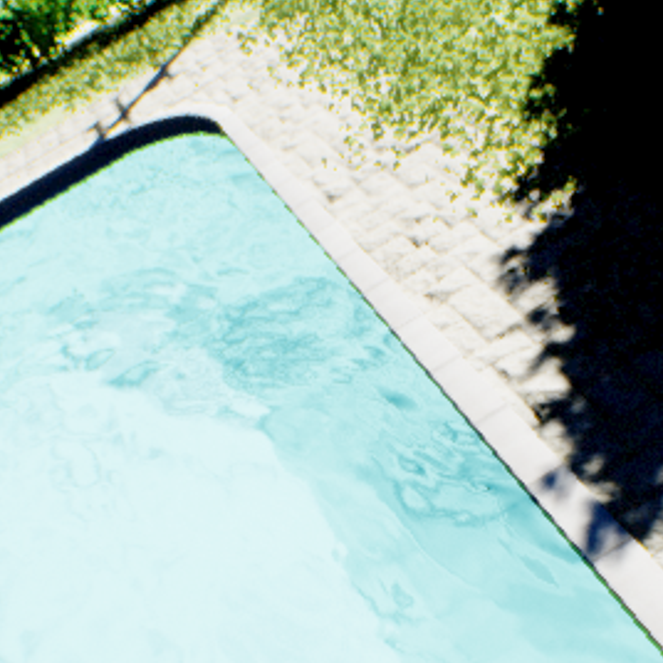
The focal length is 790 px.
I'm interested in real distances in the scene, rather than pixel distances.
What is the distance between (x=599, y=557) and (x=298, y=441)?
692 centimetres

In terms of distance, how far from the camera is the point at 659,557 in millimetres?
4518

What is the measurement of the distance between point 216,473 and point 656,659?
7869 millimetres

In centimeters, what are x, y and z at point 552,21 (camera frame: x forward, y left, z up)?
(1134, -297, 390)

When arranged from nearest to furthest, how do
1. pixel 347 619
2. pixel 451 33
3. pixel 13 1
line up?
pixel 347 619
pixel 451 33
pixel 13 1

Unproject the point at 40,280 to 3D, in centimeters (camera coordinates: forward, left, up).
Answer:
(1649, 552, 76)

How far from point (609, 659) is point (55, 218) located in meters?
13.3

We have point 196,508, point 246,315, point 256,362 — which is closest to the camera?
point 196,508

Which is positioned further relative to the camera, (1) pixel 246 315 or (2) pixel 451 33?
(1) pixel 246 315

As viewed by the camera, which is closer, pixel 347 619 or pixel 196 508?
pixel 347 619

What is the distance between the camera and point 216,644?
8732mm

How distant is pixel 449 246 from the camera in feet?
27.2

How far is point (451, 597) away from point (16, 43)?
1900 centimetres

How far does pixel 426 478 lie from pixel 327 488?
141 centimetres

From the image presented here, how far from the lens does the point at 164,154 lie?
15.9m

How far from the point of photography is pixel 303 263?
46.3 ft

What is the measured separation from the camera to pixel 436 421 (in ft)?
28.3

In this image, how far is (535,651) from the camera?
6.82m

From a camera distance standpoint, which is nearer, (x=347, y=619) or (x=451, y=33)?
(x=347, y=619)

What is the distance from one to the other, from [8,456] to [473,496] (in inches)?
377

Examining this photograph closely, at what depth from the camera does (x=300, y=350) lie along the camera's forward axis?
521 inches

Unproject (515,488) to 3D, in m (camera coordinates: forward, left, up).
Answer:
(6.14, -1.49, -1.27)

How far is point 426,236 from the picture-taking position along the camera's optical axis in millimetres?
8615
